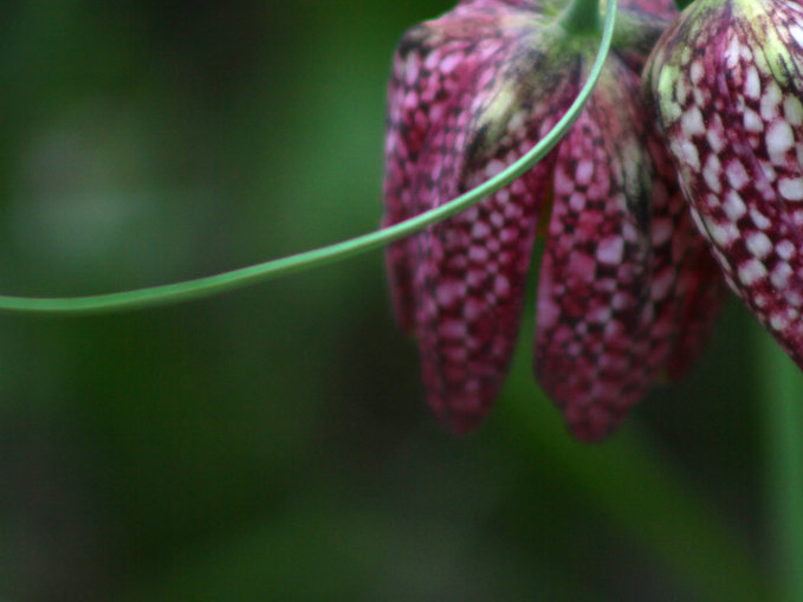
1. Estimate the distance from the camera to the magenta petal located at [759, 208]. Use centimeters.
16.3
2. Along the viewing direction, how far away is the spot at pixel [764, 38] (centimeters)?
16.1
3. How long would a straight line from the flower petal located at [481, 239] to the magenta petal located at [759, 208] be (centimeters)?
2.7
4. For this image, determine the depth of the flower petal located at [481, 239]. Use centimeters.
17.7
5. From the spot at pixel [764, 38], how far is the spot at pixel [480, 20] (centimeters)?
3.2
